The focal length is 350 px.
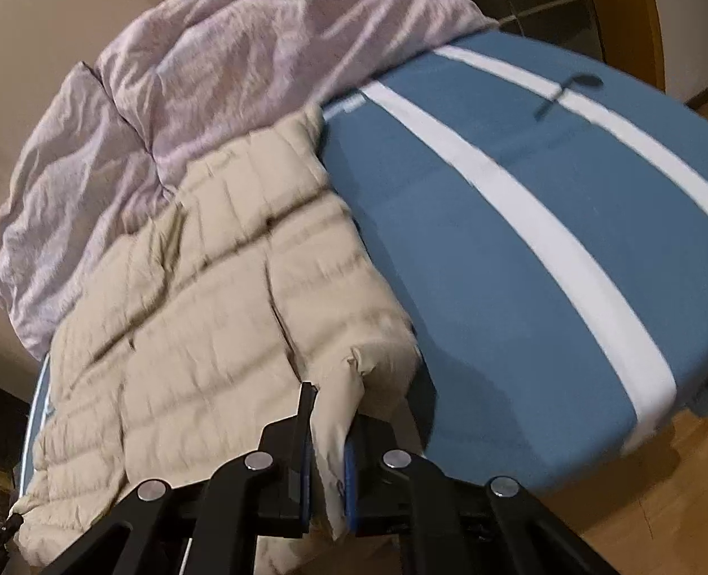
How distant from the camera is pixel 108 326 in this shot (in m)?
0.331

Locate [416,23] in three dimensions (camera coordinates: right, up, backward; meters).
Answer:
(0.098, 0.380, -0.388)

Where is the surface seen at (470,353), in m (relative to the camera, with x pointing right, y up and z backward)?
(0.062, -0.035, -0.175)

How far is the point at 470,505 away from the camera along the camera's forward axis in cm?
6.4

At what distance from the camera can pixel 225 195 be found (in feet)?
1.183

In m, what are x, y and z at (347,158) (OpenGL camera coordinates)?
(-0.005, 0.134, -0.342)

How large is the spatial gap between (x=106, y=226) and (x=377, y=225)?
530 millimetres

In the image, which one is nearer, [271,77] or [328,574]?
[328,574]

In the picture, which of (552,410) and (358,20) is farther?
(358,20)

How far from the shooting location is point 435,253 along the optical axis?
0.727 ft

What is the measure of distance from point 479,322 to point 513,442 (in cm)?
6.8

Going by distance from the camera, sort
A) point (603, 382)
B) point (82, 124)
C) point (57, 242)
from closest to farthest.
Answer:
point (603, 382) → point (82, 124) → point (57, 242)

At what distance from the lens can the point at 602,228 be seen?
171mm

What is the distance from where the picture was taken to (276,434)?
8.8 cm

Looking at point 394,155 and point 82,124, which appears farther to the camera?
point 82,124

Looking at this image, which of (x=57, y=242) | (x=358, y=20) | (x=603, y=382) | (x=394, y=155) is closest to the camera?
(x=603, y=382)

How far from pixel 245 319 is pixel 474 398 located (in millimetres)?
155

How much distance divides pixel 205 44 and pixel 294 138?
250 millimetres

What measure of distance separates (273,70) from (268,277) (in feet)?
1.128

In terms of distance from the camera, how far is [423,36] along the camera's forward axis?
1.321 ft

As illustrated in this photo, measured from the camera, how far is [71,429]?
280mm

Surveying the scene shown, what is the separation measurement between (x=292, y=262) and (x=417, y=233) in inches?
3.56

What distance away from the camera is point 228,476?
6.5cm
